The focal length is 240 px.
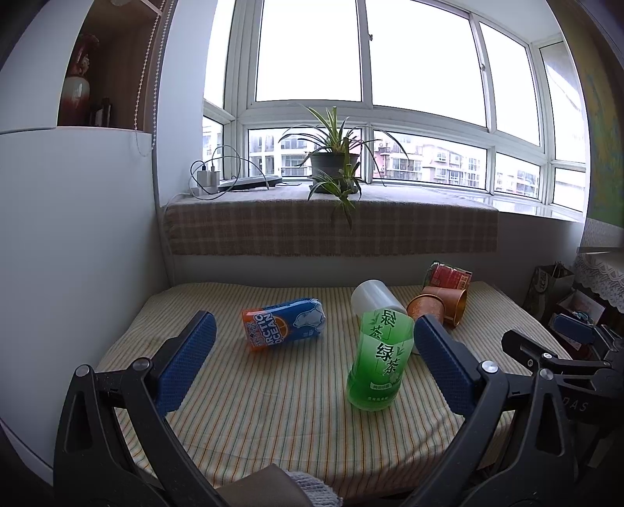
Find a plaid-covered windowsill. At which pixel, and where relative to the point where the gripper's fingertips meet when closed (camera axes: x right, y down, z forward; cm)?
(331, 230), offset (4.4, -7.3, 43.0)

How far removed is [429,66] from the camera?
3.508ft

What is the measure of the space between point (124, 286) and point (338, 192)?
51.6 cm

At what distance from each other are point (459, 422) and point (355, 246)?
442mm

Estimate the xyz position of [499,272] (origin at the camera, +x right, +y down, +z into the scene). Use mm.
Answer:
(608, 83, 604)

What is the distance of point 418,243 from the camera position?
571 mm

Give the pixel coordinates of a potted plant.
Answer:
[334, 164]

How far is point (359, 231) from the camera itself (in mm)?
560

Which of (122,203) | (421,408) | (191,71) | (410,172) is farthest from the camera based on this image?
(410,172)

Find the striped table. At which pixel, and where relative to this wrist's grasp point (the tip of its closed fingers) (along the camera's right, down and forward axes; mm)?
(272,421), offset (-47, 169, 94)

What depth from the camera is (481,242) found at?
569mm

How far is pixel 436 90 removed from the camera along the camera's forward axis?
112.7cm

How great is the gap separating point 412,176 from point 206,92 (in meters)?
1.20

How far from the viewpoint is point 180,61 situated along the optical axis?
0.48m

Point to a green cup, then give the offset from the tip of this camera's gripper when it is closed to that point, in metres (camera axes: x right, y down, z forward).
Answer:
[380,359], offset (0.067, 0.074, 0.078)

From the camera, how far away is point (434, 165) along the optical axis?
4.207ft

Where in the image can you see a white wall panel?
(74, 252)

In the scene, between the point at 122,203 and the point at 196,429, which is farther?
the point at 122,203

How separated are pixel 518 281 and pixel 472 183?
0.94m

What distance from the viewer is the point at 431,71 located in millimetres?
1083

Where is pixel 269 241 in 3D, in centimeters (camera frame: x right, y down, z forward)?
(-10.2, -1.4, 56.6)

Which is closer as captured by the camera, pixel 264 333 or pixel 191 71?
pixel 264 333
